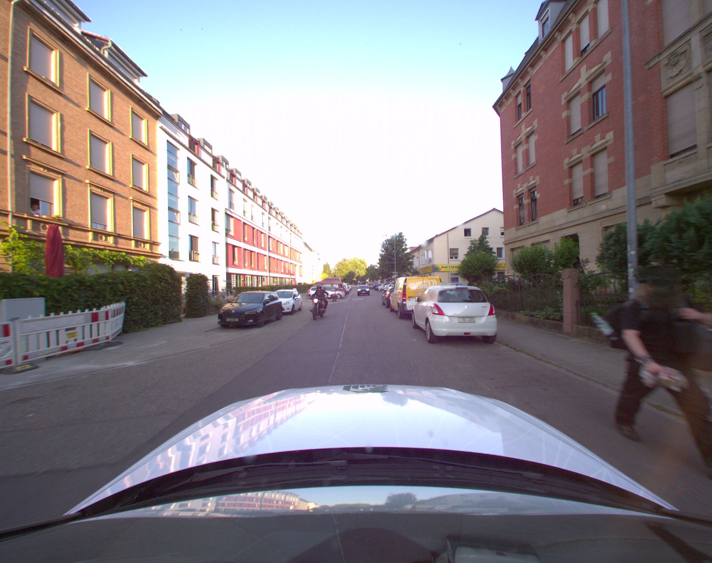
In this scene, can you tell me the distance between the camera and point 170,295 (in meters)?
12.3

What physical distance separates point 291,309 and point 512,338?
12.0 metres

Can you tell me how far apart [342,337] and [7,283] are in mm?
8186

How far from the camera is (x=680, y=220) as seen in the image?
4.35 meters

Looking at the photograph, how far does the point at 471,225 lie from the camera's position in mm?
38809

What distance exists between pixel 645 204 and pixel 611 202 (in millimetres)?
1836

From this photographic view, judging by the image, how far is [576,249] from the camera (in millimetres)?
8141

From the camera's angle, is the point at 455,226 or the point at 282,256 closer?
the point at 455,226

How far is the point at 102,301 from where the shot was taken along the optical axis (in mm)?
9163

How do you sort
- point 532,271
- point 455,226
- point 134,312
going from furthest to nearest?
point 455,226, point 134,312, point 532,271

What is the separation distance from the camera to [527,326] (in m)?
8.46

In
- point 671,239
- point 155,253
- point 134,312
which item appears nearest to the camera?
point 671,239

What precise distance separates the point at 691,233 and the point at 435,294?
4.55 meters

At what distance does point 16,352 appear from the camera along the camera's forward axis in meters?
5.84

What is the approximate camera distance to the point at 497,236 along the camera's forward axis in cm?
3900

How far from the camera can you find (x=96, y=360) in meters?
6.61

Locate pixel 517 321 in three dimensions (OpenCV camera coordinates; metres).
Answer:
(5.63, 1.36, 9.35)

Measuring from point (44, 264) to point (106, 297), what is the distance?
757 centimetres

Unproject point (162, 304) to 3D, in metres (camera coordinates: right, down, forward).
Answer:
(-8.24, 0.98, 11.80)

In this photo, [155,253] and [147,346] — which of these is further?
[155,253]

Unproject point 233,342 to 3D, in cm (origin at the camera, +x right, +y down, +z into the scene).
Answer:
(-366, 181, 824)

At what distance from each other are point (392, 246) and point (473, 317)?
36.4m

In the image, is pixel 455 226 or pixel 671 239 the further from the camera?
pixel 455 226
